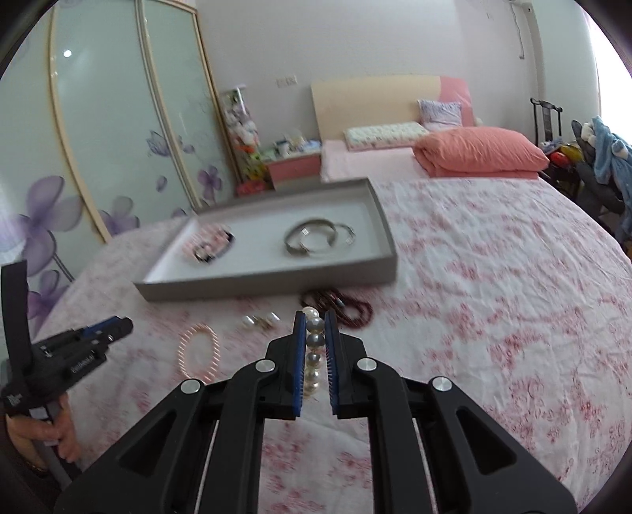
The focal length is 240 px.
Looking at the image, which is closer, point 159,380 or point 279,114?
point 159,380

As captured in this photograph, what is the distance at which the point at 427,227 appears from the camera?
28.9 cm

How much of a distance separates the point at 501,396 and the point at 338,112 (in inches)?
86.56

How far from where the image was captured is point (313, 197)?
39.2cm

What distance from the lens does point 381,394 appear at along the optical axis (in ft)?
0.20

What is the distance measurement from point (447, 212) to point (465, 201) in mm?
57

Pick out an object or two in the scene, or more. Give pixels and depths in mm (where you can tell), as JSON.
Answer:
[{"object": "dark red beads", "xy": [347, 306], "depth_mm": 218}, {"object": "white pearl bracelet", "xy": [313, 355]}, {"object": "salmon pillow", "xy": [482, 152], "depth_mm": 864}]

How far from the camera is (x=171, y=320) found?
0.797ft

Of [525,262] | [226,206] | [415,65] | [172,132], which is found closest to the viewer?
[525,262]

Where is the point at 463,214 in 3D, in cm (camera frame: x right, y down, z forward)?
(21.1, -6.0, 29.8)

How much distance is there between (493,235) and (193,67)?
2.34 meters

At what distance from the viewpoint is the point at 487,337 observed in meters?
0.15

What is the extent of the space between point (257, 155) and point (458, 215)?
2048 millimetres

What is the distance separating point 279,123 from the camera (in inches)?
78.83

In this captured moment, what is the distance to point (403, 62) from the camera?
5.072ft

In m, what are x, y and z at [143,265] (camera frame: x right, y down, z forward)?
(-0.318, 0.016, 0.368)

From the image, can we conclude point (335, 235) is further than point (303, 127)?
No

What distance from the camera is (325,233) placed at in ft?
1.05
